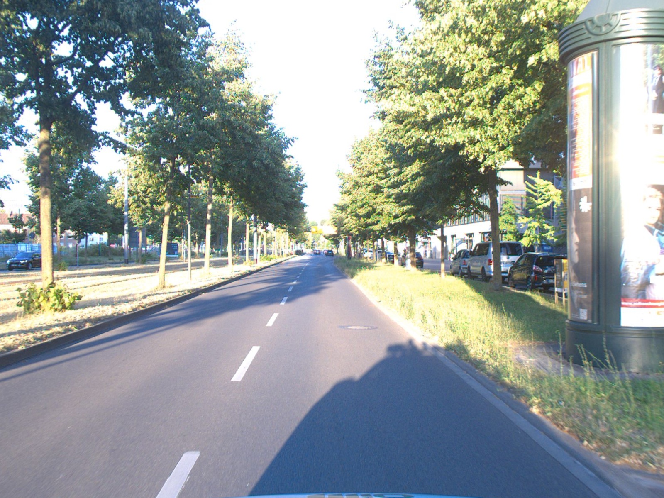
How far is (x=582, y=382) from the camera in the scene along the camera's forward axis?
24.1 feet

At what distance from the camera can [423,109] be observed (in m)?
14.6

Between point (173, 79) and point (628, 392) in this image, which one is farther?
point (173, 79)

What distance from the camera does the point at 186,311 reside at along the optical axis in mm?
16904

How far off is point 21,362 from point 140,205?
53599 mm

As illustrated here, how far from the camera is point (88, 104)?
14.0m

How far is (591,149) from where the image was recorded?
8.90 metres

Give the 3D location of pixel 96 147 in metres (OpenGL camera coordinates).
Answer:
(-4.91, 2.02, -13.94)

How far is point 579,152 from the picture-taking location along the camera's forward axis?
9051 millimetres

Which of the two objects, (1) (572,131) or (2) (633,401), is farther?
(1) (572,131)

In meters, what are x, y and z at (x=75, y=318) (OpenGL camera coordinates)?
(-4.82, -1.25, -12.55)

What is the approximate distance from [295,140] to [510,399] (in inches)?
1104

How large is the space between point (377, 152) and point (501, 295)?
67.4ft

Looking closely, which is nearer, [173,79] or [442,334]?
[442,334]

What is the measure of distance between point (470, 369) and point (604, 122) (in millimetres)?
3512

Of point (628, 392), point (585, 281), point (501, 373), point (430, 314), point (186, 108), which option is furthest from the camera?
point (186, 108)

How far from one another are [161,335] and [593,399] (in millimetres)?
8230

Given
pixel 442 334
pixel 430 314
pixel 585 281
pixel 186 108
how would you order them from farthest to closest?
pixel 186 108 > pixel 430 314 > pixel 442 334 > pixel 585 281

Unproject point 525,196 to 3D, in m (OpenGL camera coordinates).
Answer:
(17.96, 4.65, -62.40)

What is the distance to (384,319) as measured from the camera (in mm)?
16092

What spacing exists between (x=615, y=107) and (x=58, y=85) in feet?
37.8

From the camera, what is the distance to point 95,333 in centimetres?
1213

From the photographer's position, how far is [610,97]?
28.3 ft
